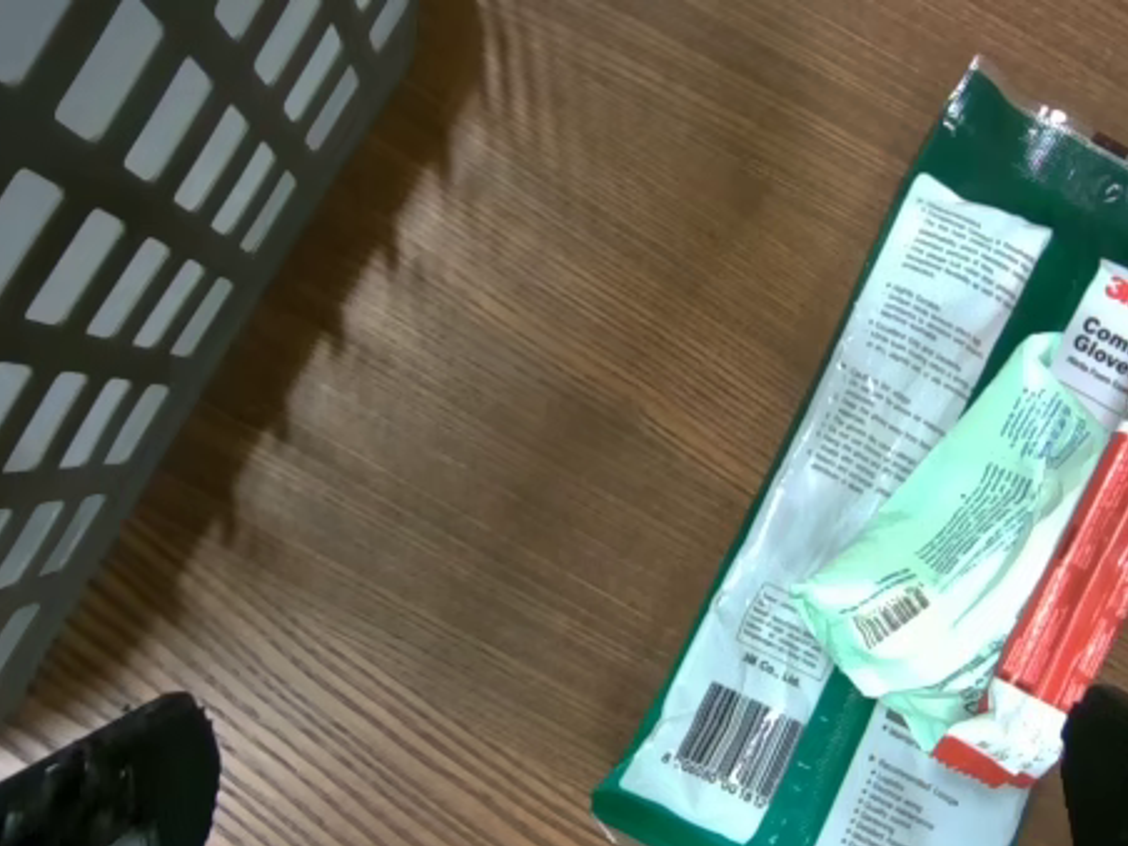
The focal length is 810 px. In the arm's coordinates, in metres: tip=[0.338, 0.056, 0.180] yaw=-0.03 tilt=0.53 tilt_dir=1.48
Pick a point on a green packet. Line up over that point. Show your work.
Green packet: pixel (774, 787)
Going straight down, the gripper lands at: (620, 587)
Error right in the image ≈ 0.052 m
Error up in the image ≈ -0.064 m
Image right, in the arm's axes = (cos(yaw), sin(yaw)) = (cos(-0.03), sin(-0.03)) = (1.000, -0.030)
Image up, in the arm's axes = (-sin(yaw), cos(yaw)) = (0.030, 1.000)
Move = error right * image right + error up * image up = 0.052 * (1.000, -0.030) + (-0.064) * (0.030, 1.000) = (0.050, -0.066) m
Target = tip + move = (0.338, 0.056) + (0.050, -0.066) = (0.388, -0.010) m
Distance to move = sqrt(0.050^2 + (-0.066)^2) = 0.083 m
Lined up already (within 0.02 m)? 0.083 >= 0.02, so no
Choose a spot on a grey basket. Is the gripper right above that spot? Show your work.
Grey basket: pixel (98, 145)
Going straight down, the gripper lands at: (620, 587)
Error right in the image ≈ -0.112 m
Error up in the image ≈ 0.102 m
Image right, in the arm's axes = (cos(yaw), sin(yaw)) = (cos(-0.03), sin(-0.03)) = (1.000, -0.030)
Image up, in the arm's axes = (-sin(yaw), cos(yaw)) = (0.030, 1.000)
Move = error right * image right + error up * image up = -0.112 * (1.000, -0.030) + 0.102 * (0.030, 1.000) = (-0.109, 0.105) m
Target = tip + move = (0.338, 0.056) + (-0.109, 0.105) = (0.229, 0.161) m
Distance to move = sqrt((-0.109)^2 + 0.105^2) = 0.151 m
Lined up (within 0.02 m)? 0.151 >= 0.02, so no
